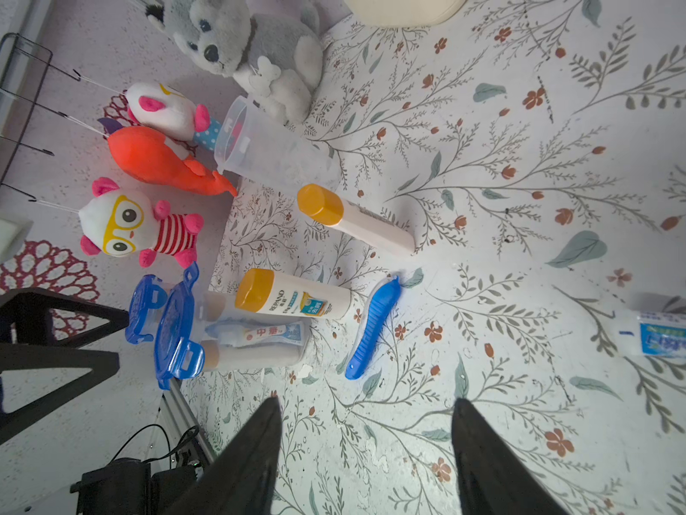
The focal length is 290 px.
Tell me whether the toothpaste tube at x=676, y=337 sits left of the fingers. nope
distance left right from fingers to the blue toothbrush at x=385, y=295 (cm)? right 1.6cm
Is the blue lid at x=148, y=295 left or right of the robot hand? left
Could you tell me the side and height adjustment to line the gripper up with the bottle at x=322, y=204 (cm)? left 3.3cm, then up 2.4cm
How much further along its pointing direction must the tool tip go to reach the level of the blue toothbrush at x=385, y=295 (cm)? 17.0cm
